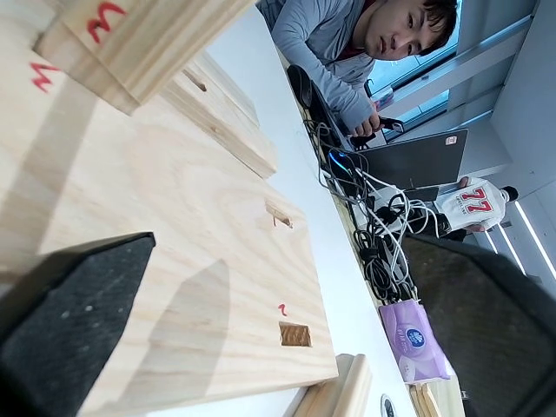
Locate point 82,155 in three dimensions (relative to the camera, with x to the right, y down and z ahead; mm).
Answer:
(-75, -26, 101)

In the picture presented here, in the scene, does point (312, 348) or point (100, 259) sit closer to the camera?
point (100, 259)

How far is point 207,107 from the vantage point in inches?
7.06

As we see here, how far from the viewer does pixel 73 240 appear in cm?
8.6

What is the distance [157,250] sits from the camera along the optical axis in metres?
0.111

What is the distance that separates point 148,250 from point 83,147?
5.6 centimetres

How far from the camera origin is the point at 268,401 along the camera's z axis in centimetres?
13.7

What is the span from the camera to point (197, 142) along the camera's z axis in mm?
171

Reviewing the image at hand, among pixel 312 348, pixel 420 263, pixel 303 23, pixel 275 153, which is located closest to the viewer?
pixel 420 263

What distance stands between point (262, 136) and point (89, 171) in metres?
0.167

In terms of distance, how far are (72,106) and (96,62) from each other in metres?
0.023

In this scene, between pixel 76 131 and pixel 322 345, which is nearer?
pixel 76 131

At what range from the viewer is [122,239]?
0.074 m

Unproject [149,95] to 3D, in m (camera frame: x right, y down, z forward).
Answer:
(-0.062, -0.062, 0.128)

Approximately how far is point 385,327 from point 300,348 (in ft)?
1.047

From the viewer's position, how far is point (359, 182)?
0.643 m

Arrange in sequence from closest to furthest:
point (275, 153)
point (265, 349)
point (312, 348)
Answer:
point (265, 349) → point (312, 348) → point (275, 153)

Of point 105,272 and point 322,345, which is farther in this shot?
point 322,345

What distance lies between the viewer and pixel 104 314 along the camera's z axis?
6.5cm

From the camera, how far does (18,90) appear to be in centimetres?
9.0

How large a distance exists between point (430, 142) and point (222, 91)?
0.637 metres

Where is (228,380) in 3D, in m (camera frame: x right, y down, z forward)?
(-0.021, 0.067, 0.112)

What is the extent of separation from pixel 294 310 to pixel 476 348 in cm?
12.5
